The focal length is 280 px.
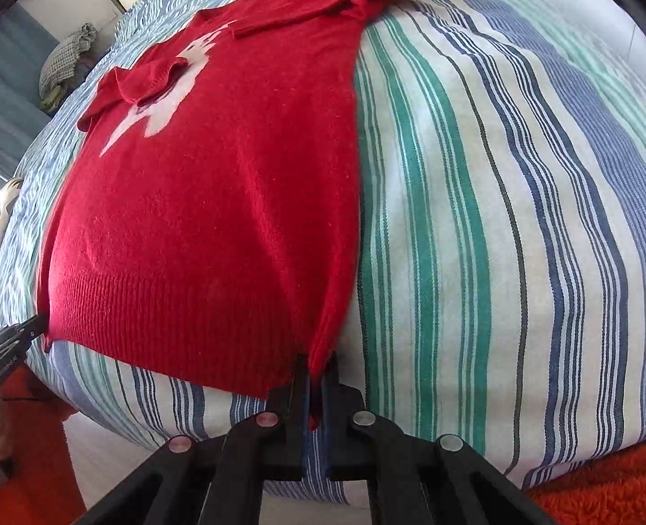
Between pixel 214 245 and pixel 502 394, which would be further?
pixel 214 245

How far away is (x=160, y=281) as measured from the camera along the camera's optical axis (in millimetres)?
114

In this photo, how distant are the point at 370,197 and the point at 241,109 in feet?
0.319

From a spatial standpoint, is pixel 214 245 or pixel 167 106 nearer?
pixel 214 245

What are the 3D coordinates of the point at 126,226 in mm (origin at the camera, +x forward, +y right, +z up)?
(131, -112, 24)

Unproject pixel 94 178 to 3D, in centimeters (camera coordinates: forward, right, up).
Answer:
(16.7, -18.8, 7.7)

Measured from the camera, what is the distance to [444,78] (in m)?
0.138

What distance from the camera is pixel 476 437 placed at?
85 mm

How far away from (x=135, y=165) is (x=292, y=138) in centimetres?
11.5

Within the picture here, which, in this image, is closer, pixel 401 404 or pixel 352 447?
pixel 352 447

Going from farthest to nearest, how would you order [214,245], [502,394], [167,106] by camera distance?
[167,106], [214,245], [502,394]

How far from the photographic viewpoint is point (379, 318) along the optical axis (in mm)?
109

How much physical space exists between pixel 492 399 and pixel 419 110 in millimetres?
147

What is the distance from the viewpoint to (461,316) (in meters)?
0.098

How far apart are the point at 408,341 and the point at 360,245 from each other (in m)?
0.044

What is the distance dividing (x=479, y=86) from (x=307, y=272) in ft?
0.514

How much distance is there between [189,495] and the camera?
4.2 centimetres

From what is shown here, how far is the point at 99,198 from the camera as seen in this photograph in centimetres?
15.1

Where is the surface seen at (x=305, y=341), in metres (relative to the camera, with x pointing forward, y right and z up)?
(0.101, -0.006, -0.029)

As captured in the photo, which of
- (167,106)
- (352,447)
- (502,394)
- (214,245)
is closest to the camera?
(352,447)

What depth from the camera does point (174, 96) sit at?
181mm

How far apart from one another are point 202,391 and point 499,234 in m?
0.157

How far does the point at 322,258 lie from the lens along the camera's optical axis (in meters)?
0.109
